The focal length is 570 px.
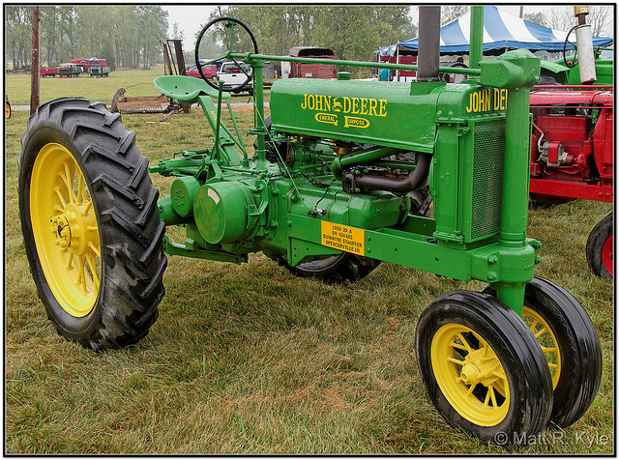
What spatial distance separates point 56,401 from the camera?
2865 mm

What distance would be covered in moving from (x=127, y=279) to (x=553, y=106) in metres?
3.88

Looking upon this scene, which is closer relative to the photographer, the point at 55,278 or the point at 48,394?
the point at 48,394

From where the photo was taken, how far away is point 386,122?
2.80 meters

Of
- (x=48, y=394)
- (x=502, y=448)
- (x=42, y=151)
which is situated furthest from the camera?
(x=42, y=151)

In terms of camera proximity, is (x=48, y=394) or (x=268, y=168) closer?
(x=48, y=394)

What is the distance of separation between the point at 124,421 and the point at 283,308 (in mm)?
1433

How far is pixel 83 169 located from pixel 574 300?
2587 millimetres

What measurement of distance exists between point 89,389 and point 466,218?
6.85ft

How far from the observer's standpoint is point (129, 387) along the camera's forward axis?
2.96 m

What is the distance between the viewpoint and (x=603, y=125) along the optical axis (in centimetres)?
466

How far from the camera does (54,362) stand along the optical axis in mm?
3262

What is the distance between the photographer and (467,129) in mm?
2441

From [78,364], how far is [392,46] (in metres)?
19.1

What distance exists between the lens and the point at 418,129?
8.70 ft

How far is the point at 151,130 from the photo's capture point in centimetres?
1344

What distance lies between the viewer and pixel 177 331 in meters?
3.55

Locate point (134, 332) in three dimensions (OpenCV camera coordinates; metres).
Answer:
(-0.99, 0.58, 3.21)

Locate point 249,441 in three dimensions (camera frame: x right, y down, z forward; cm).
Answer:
(-27, 94, 253)

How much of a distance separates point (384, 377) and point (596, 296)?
2.00 m

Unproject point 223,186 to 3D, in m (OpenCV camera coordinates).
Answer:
(-0.50, -0.25, 3.33)

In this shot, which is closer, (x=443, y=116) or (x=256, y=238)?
(x=443, y=116)

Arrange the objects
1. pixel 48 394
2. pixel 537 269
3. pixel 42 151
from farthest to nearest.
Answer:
1. pixel 537 269
2. pixel 42 151
3. pixel 48 394
